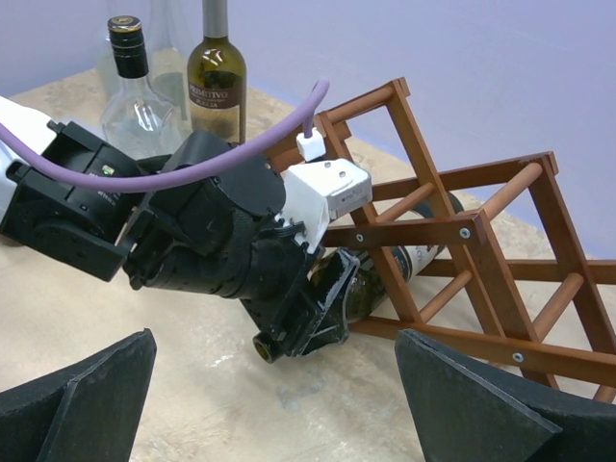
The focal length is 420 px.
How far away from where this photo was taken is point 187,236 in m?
0.247

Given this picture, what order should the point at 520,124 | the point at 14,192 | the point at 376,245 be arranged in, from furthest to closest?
1. the point at 520,124
2. the point at 376,245
3. the point at 14,192

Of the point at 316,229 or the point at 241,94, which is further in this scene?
the point at 241,94

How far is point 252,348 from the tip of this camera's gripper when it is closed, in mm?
329

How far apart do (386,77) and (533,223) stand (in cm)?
32.8

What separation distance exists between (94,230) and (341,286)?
21.1 cm

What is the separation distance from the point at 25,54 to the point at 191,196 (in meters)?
0.769

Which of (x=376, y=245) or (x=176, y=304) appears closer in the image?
(x=376, y=245)

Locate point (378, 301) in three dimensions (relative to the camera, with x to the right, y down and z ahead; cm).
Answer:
(6.9, 7.0, 42.0)

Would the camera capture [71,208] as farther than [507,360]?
No

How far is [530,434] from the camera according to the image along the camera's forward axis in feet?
0.234

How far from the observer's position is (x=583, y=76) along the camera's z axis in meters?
0.539

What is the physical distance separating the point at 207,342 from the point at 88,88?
61.7 centimetres

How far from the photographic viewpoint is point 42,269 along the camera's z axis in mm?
494

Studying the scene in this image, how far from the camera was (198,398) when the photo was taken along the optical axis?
0.412 m

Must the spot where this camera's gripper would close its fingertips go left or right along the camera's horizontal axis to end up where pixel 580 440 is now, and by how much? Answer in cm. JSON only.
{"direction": "right", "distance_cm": 5.0}

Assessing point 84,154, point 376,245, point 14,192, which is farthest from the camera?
point 376,245

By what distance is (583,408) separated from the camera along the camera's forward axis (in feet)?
0.232

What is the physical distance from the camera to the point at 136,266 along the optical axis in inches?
10.61

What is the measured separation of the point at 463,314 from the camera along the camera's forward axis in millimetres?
523

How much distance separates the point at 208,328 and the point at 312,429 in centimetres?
15.7

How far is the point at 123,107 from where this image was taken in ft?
1.296

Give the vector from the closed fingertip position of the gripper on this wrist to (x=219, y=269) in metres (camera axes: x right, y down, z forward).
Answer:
(-0.049, -0.011, 0.138)

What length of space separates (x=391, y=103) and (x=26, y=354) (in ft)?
1.508

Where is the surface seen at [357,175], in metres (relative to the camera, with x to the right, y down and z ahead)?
(0.037, -0.042, 0.320)

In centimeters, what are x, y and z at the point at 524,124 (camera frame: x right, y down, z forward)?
(30.4, -15.0, 60.8)

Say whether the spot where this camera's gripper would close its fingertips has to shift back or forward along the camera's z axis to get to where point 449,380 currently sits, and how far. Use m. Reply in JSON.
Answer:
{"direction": "back", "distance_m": 0.042}
